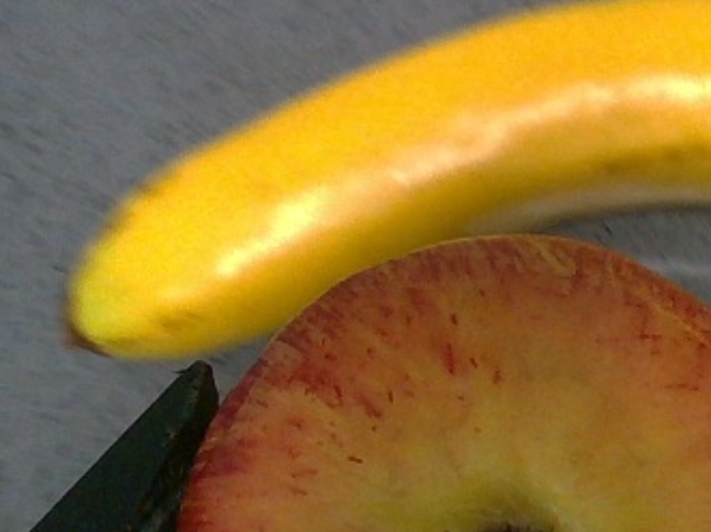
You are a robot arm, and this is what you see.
The yellow banana near (x=578, y=155) is how far from the camera? Give it in cm. No need to be exact. Use a full sentence.
From the lens, the yellow banana near (x=578, y=155) is about 14 cm away.
So how far away from us is the surface at (x=50, y=417) in this picture? Give it in cm. No need to be exact. Use a full sentence.
The surface at (x=50, y=417) is at a depth of 18 cm.
How far back from the lens is the surface at (x=13, y=303)? Give it in cm. No need to be exact. Use a full sentence.
From the lens, the surface at (x=13, y=303) is about 19 cm away.
Please estimate how far the surface at (x=417, y=183) lies from the yellow banana near (x=578, y=155). Give it in cm. No need to be exact. Use a full sentence.
The yellow banana near (x=578, y=155) lies at a distance from the surface at (x=417, y=183) of about 3 cm.
Estimate the distance from the camera to the surface at (x=263, y=114). Give it in cm. No need to be exact. Use a full sentence.
The distance between the camera and the surface at (x=263, y=114) comes out to 20 cm.
